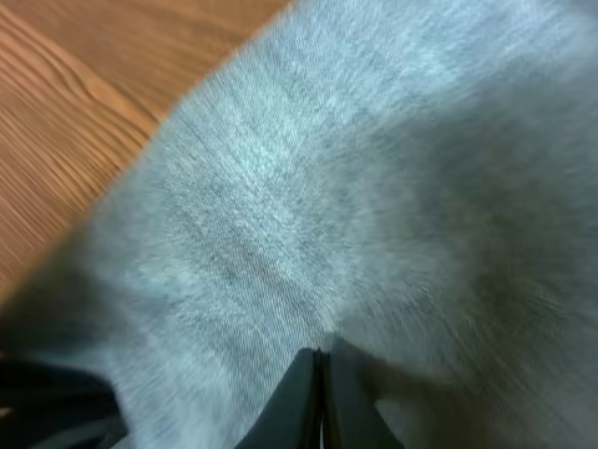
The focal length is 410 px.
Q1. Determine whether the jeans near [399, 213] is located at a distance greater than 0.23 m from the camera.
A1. no

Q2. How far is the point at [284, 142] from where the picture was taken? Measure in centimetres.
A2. Roughly 17.3 cm.

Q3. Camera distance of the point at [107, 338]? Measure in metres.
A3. I'd estimate 0.204 m.

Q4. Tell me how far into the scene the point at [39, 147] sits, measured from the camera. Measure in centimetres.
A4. It's about 24.3 cm away.

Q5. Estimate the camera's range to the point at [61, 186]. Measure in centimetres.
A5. Looks like 23.5 cm.

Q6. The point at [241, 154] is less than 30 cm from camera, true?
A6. yes

